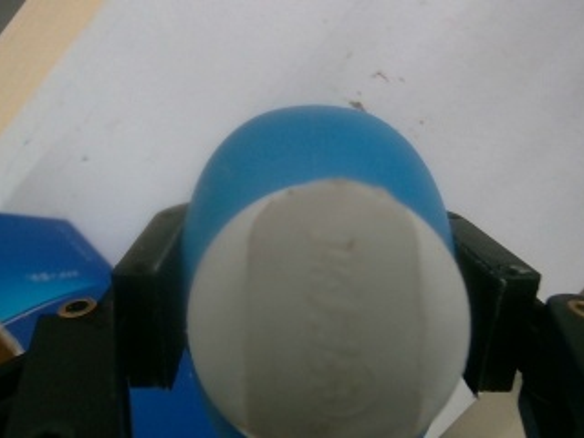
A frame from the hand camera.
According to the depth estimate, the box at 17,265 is 26.0 cm from the camera.
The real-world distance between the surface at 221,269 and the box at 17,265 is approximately 26.5 cm.
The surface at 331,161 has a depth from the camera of 7.2 cm.
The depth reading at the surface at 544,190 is 33.7 cm.
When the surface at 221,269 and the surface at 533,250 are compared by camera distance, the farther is the surface at 533,250.
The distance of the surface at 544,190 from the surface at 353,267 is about 34.0 cm.
